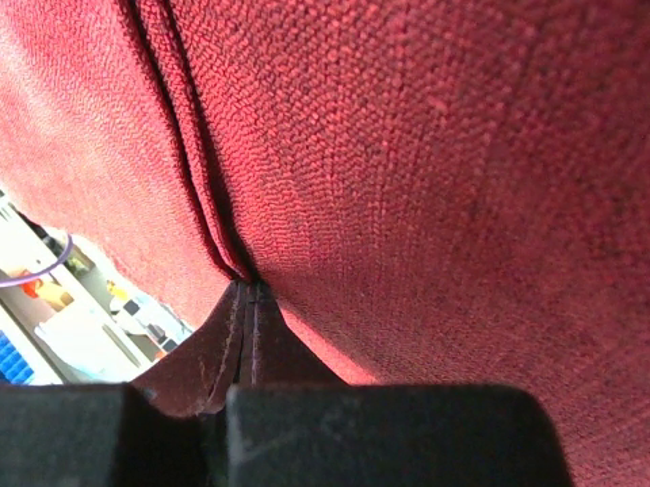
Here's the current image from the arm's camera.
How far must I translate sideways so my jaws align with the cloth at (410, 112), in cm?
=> right: 2 centimeters
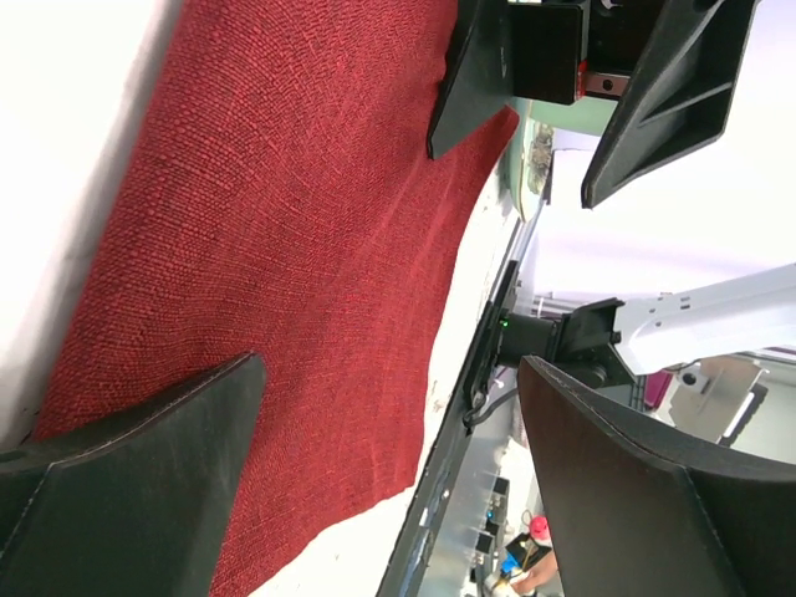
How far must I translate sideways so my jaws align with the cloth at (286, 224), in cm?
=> left: 3 centimeters
